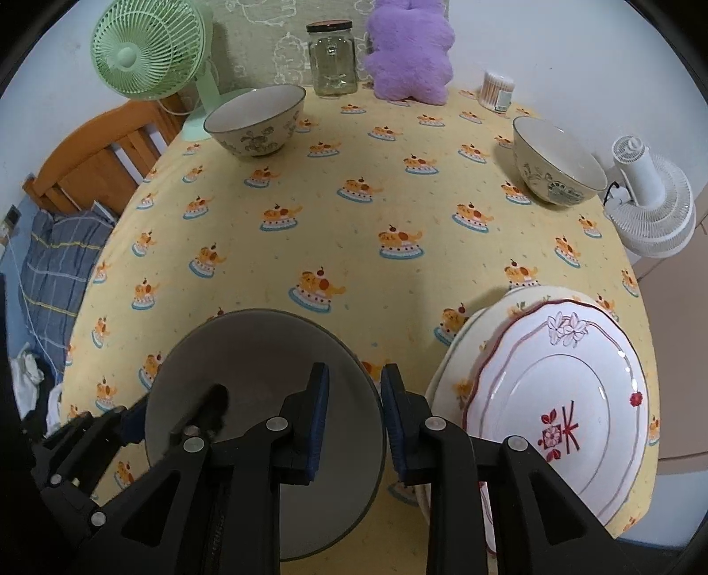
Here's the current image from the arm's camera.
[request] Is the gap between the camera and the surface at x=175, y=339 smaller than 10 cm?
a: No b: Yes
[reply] a: No
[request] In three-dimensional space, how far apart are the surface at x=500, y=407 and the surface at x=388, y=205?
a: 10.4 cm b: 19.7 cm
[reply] b: 19.7 cm
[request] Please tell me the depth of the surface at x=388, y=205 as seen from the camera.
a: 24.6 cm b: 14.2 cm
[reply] a: 24.6 cm
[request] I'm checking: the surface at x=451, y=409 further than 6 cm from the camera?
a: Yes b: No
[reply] a: Yes
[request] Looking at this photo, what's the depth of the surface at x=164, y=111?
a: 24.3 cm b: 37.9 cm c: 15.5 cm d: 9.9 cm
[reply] b: 37.9 cm
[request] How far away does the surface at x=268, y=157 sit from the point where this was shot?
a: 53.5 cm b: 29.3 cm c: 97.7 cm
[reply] b: 29.3 cm
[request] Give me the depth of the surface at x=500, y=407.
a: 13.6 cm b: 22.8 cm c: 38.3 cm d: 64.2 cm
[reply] a: 13.6 cm
